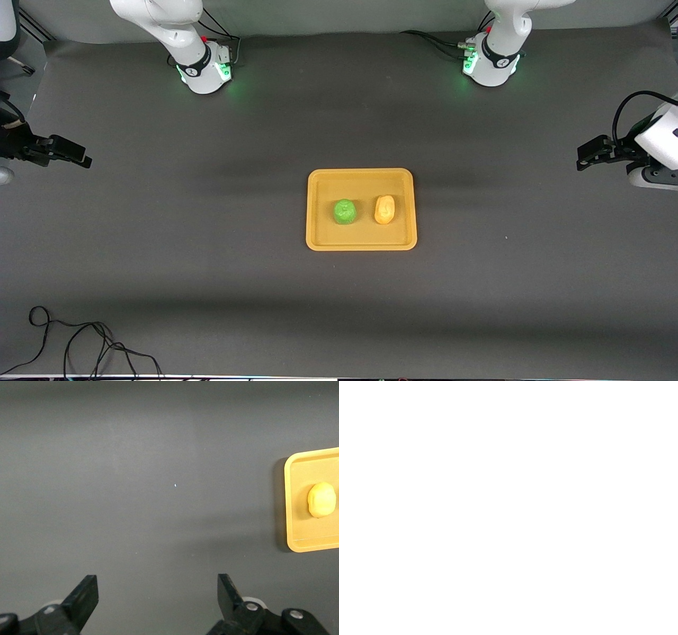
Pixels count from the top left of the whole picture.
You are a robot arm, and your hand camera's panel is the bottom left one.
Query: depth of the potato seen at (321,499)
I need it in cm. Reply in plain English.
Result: From where the picture was taken, the potato seen at (321,499) is about 50.4 cm away.
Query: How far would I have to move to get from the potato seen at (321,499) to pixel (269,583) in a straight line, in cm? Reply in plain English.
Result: Measured point to point, the potato seen at (321,499) and pixel (269,583) are 27.2 cm apart.
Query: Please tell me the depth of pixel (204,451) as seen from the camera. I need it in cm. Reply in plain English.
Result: Pixel (204,451) has a depth from the camera of 53.7 cm.
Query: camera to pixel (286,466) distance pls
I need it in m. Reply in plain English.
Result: From where the picture was taken, pixel (286,466) is about 0.512 m away.
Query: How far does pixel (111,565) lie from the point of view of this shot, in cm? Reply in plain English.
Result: Measured from the camera, pixel (111,565) is 59.0 cm away.
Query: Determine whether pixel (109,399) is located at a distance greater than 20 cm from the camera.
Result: yes
